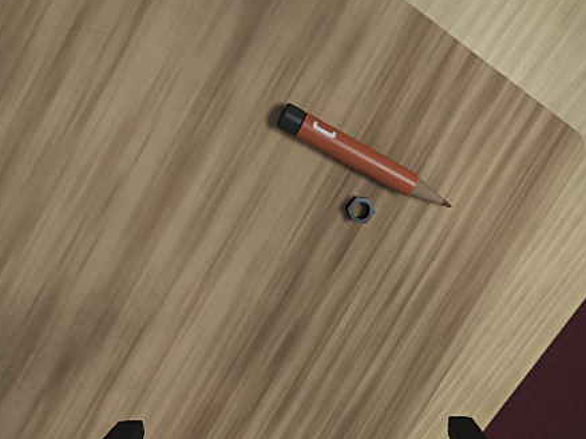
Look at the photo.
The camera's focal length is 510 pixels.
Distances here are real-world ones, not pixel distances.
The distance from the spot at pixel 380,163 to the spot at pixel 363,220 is 3.0 cm.
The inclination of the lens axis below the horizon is 77°.
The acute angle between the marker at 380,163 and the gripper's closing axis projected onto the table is 28°.
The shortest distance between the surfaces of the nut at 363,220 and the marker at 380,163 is 1.0 cm.
